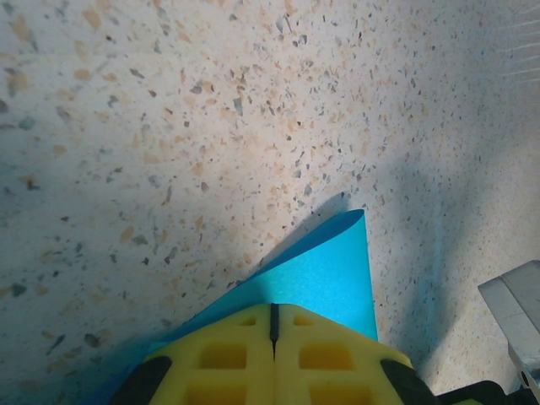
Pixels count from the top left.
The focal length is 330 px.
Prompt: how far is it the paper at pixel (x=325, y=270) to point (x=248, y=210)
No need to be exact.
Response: Approximately 37 mm.

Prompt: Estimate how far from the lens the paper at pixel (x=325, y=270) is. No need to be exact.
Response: Approximately 108 mm.

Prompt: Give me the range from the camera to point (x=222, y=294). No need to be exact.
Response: Approximately 85 mm.

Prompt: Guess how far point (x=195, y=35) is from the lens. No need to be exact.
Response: Approximately 74 mm.

